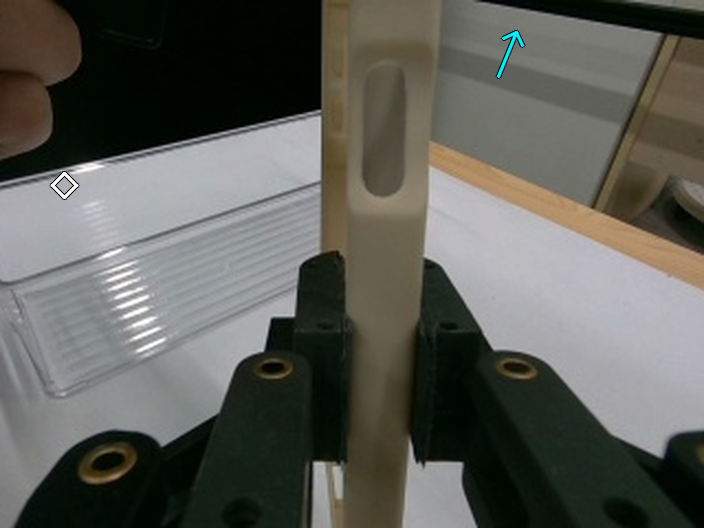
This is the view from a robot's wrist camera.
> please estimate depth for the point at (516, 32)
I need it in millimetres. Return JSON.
{"value_mm": 1407}
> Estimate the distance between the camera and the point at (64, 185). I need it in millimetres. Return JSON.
{"value_mm": 398}
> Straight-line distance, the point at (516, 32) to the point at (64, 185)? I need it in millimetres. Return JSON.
{"value_mm": 1381}
